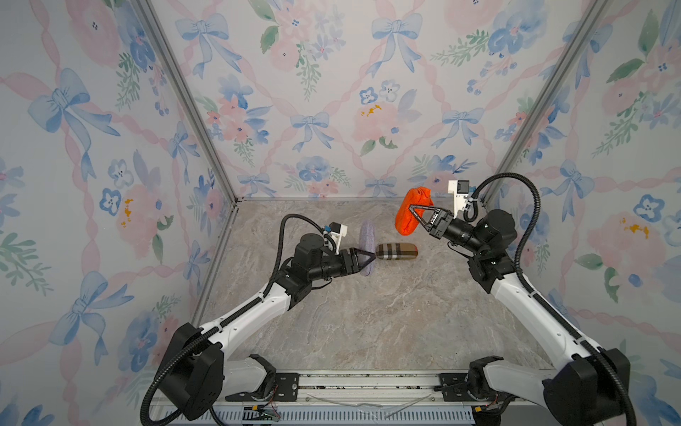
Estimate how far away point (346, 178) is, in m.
1.183
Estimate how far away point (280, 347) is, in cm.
83.0
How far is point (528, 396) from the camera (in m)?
0.534
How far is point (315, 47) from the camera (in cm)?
80.3
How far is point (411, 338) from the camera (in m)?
0.848
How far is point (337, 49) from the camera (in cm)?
80.9
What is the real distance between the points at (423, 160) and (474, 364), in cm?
76.8
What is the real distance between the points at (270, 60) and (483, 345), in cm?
111.1
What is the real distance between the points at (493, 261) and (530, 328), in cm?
14.5
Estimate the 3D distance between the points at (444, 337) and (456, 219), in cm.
43.7
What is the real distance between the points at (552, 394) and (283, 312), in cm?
50.5
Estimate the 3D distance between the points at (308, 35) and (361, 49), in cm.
16.2
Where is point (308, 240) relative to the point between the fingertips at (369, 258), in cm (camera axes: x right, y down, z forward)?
-15.6, -5.8, -13.2
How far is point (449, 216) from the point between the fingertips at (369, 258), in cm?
25.4
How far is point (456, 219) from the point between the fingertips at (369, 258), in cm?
25.5
